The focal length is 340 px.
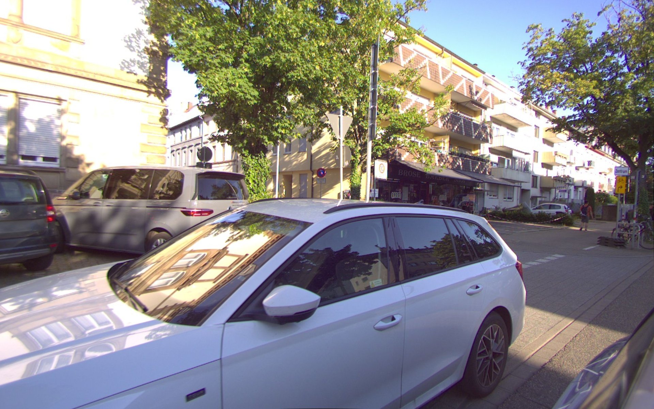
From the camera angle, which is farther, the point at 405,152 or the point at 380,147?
the point at 405,152

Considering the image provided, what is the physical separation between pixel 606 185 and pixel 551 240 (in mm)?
60883

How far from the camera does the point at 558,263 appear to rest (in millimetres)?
8330

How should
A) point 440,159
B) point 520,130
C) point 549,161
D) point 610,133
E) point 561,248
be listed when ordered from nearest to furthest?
point 561,248, point 610,133, point 440,159, point 520,130, point 549,161

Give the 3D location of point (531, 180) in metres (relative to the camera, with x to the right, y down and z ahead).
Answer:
(22.83, -2.08, 37.03)

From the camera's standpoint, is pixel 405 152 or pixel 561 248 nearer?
pixel 561 248

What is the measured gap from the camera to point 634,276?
7.06 m

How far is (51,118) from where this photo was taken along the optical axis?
969cm

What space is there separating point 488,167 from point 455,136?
145 inches

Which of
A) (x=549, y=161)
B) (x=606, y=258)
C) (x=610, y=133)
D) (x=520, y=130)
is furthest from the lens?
(x=549, y=161)

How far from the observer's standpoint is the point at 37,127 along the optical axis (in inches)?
373

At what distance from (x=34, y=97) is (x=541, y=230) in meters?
20.8

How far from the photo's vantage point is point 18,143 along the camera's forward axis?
921cm

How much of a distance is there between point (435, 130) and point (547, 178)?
78.1ft

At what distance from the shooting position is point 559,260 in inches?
343

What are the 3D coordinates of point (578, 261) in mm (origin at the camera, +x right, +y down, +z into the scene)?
(6556, 1504, 8650)

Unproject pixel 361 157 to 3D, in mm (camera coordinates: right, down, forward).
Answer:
(2326, -2508, 20319)

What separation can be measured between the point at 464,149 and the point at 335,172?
12.0 metres

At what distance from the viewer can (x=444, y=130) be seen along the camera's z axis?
24045mm

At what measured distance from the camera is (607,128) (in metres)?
16.3

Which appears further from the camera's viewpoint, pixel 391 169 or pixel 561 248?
pixel 391 169

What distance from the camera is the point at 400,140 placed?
57.8ft

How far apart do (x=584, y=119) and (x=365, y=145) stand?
10635mm
